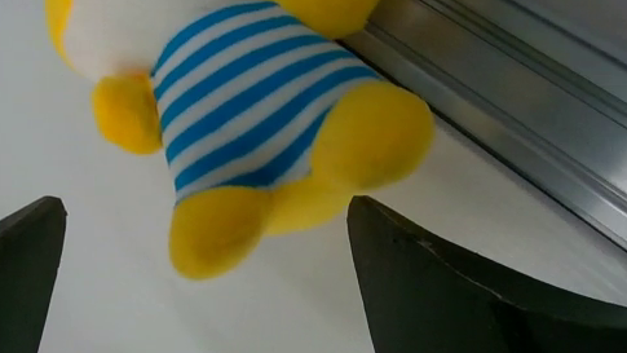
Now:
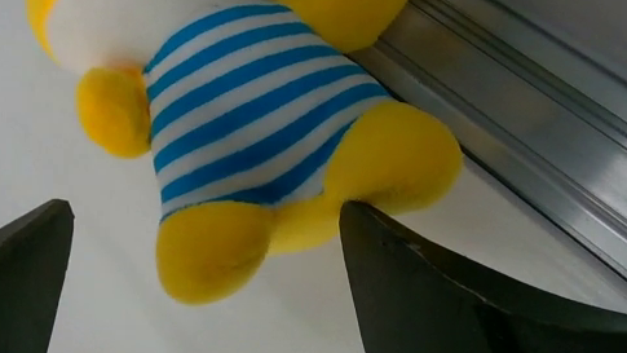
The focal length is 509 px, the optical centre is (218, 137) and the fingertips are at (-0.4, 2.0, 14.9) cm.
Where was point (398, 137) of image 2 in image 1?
[375, 115]
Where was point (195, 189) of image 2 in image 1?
[200, 177]
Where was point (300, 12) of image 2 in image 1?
[287, 5]
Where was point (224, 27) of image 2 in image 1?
[215, 28]
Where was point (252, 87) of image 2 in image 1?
[243, 79]
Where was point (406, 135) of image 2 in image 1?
[382, 112]
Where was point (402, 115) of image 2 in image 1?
[378, 94]
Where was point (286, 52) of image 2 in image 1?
[271, 45]
